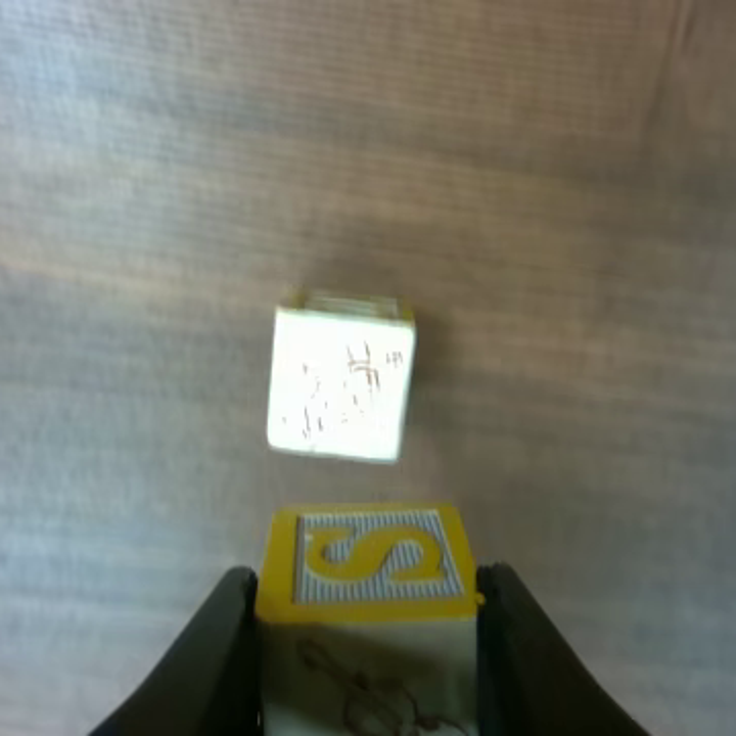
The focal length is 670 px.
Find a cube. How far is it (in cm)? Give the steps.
Location: (344, 336)
Opposite edges: (272, 369), (407, 382)
Apparent size = sqrt((407 - 272)**2 + (382 - 369)**2) = 136 px
Real size ~ 2.9 cm
Distance = focal length * real size / apparent size = 670 * 2.9 / 136 = 14.3 cm
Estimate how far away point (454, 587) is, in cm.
8.6
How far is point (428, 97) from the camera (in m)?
0.155
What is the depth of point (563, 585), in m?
0.189
